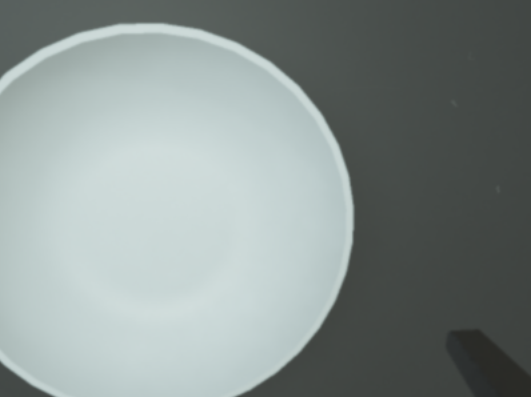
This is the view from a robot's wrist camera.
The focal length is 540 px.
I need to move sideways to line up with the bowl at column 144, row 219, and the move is 0.028 metres left.
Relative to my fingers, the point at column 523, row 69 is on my right.
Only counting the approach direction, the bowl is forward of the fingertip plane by 0.144 metres.
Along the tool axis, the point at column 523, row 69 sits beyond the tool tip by 0.180 metres.
